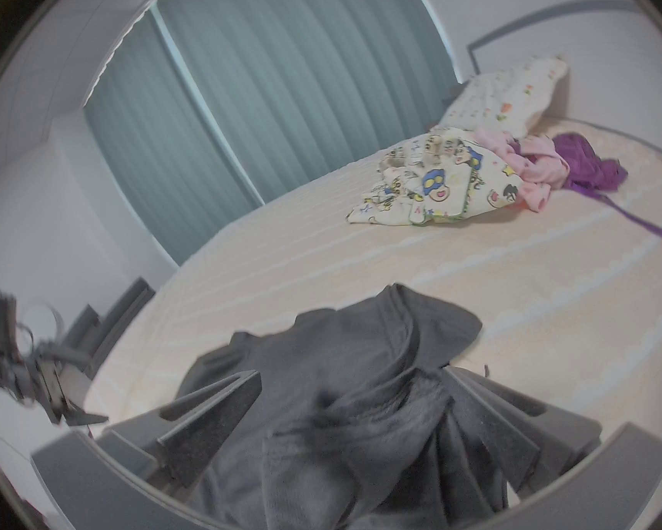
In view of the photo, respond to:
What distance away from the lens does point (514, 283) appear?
5.39 inches

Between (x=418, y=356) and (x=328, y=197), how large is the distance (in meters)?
0.603

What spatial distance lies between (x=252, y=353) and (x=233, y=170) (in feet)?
5.732

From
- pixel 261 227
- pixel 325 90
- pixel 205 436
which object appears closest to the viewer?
pixel 205 436

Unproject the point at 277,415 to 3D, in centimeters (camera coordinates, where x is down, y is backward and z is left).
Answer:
(11.0, -12.3, 4.1)

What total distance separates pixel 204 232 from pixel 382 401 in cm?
227.3

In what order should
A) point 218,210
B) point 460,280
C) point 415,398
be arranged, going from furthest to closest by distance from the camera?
1. point 218,210
2. point 460,280
3. point 415,398

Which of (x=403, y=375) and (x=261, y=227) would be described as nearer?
(x=403, y=375)

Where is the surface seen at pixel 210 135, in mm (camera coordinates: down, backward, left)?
(-1047, -1325, 989)

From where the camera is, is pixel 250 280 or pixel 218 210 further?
pixel 218 210

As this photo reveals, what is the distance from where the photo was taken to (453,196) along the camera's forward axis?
0.217 metres

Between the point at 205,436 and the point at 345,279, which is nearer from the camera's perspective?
the point at 205,436

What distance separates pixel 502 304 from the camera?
0.430 ft

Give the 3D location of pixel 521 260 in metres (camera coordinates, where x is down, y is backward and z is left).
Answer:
(-0.007, -0.149, -0.190)

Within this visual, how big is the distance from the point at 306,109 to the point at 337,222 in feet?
4.246

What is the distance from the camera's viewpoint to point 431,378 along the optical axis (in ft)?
0.343

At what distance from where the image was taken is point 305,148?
4.547ft

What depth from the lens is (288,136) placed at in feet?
4.376

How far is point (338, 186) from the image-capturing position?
0.726 metres

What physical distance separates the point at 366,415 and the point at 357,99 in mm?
1624

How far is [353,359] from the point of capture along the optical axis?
0.141 m

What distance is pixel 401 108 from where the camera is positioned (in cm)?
114.8

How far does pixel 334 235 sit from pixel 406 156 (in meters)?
0.216
